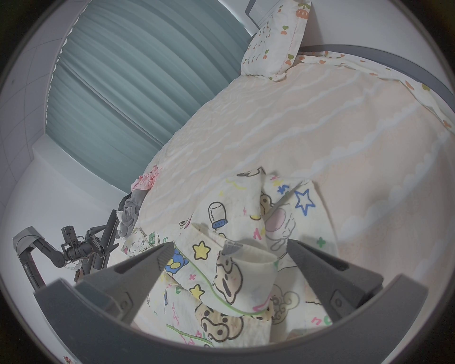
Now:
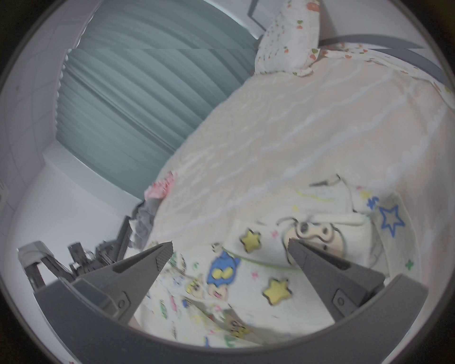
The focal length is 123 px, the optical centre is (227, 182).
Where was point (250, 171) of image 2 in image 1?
[213, 164]
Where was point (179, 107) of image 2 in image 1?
[168, 103]
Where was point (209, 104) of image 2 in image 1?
[198, 103]
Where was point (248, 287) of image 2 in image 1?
[190, 243]
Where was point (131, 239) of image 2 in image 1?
[118, 228]
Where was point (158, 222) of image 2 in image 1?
[142, 211]
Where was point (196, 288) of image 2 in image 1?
hidden
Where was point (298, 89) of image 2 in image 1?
[267, 94]
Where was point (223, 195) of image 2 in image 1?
[193, 184]
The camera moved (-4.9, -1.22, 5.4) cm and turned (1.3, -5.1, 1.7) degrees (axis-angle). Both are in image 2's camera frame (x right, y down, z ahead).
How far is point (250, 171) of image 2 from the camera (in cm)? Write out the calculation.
Match in image 1: (213, 164)
Lens distortion: small
With the camera's turn undone = (213, 164) rotated by (-1.3, 5.1, -1.7) degrees = (224, 167)
Shift in x = 224 − 250 = -26 px
Pixels from centre = 224 − 227 = -3 px
Depth = (focal length × move right − pixels from centre × move ahead) ÷ shift = (123 × (-4.9) − (-3) × 5.4) ÷ (-26) = (-602.7 − (-16.2)) ÷ (-26) = -586.5 ÷ (-26) = 22.6 cm
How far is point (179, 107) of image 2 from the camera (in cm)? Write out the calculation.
Match in image 1: (168, 103)
Lens distortion: too large to triangulate
Depth ≈ 122.8 cm
